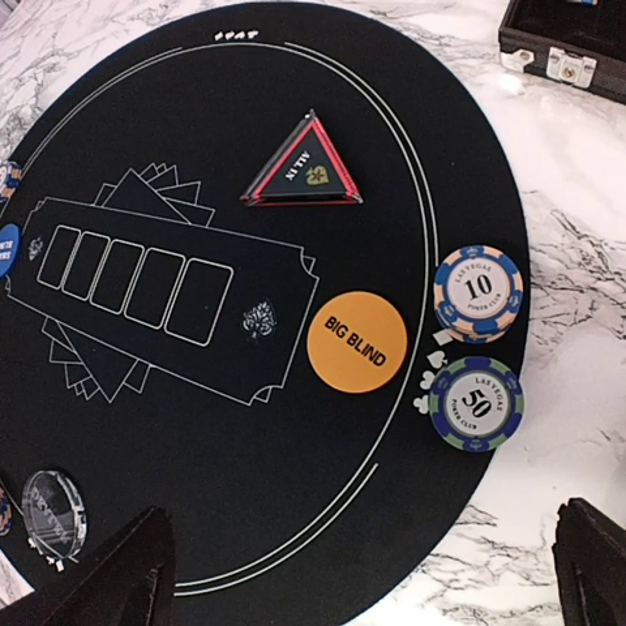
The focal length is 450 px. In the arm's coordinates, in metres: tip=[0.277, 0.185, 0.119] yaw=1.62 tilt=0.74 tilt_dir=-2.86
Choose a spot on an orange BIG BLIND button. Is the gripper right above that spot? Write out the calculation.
Orange BIG BLIND button: pixel (356, 342)
Where the gripper would land: (413, 482)
Offset right in the image ≈ -0.026 m
Offset up in the image ≈ 0.067 m
Image right, in the arm's axes = (cos(yaw), sin(yaw)) = (cos(1.62), sin(1.62)) = (-0.049, 0.999)
Image up, in the arm's axes = (-sin(yaw), cos(yaw)) = (-0.999, -0.049)
Move = offset right × image right + offset up × image up = -0.026 × (-0.049, 0.999) + 0.067 × (-0.999, -0.049) = (-0.066, -0.029) m
Target = tip + move = (0.277, 0.185) + (-0.066, -0.029) = (0.211, 0.156) m
Length of the move = √((-0.066)² + (-0.029)²) = 0.072 m
Lined up (within 0.02 m)? 0.072 ≥ 0.02, so no
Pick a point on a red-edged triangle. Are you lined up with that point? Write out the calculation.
Red-edged triangle: pixel (304, 172)
Where the gripper would land: (413, 482)
Offset right in the image ≈ -0.054 m
Offset up in the image ≈ 0.163 m
Image right, in the arm's axes = (cos(yaw), sin(yaw)) = (cos(1.62), sin(1.62)) = (-0.049, 0.999)
Image up, in the arm's axes = (-sin(yaw), cos(yaw)) = (-0.999, -0.049)
Move = offset right × image right + offset up × image up = -0.054 × (-0.049, 0.999) + 0.163 × (-0.999, -0.049) = (-0.160, -0.062) m
Target = tip + move = (0.277, 0.185) + (-0.160, -0.062) = (0.117, 0.123) m
Length of the move = √((-0.160)² + (-0.062)²) = 0.172 m
Lined up (within 0.02 m)? 0.172 ≥ 0.02, so no
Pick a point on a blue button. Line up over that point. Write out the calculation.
Blue button: pixel (5, 244)
Where the gripper would land: (413, 482)
Offset right in the image ≈ -0.332 m
Offset up in the image ≈ 0.160 m
Image right, in the arm's axes = (cos(yaw), sin(yaw)) = (cos(1.62), sin(1.62)) = (-0.049, 0.999)
Image up, in the arm's axes = (-sin(yaw), cos(yaw)) = (-0.999, -0.049)
Move = offset right × image right + offset up × image up = -0.332 × (-0.049, 0.999) + 0.160 × (-0.999, -0.049) = (-0.144, -0.340) m
Target = tip + move = (0.277, 0.185) + (-0.144, -0.340) = (0.133, -0.155) m
Length of the move = √((-0.144)² + (-0.340)²) = 0.369 m
Already lined up (within 0.02 m)? 0.369 ≥ 0.02, so no
